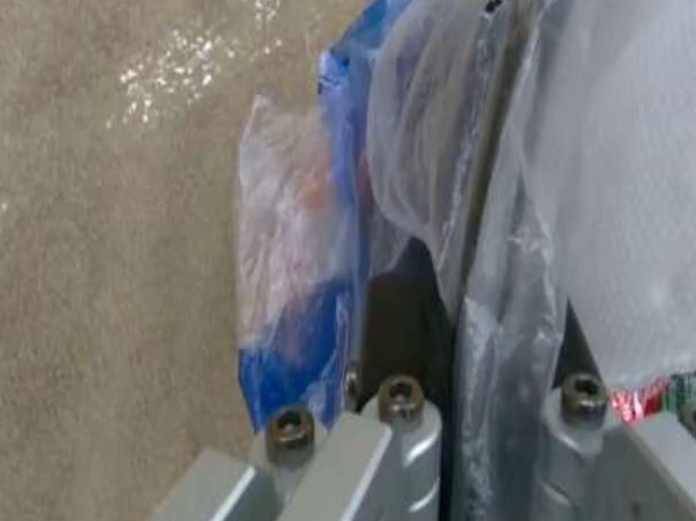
Q1. Checking: how far is point <71, 64> from my camera right now?
A1. Maybe 16.3 in.

Q2. Work out how far point <235, 438> is from the camera's viewpoint.
A2. Its depth is about 16.8 in.

Q3. What's the distance to point <21, 179> from the camera position?
A3. It's roughly 15.8 in from the lens.

Q4. How far would I have to move to get from point <180, 175> to point <33, 348> in a straight line?
A4. It comes to 5.2 in.

Q5. If I'm looking through this camera, how far away is point <180, 175>?
A5. 16.8 in, roughly.

Q6. i need the depth for point <106, 88>
A6. I'd say 16.4 in.

Q7. How far away does point <207, 426> sit from the point where this was shot?
A7. Approximately 16.6 in.

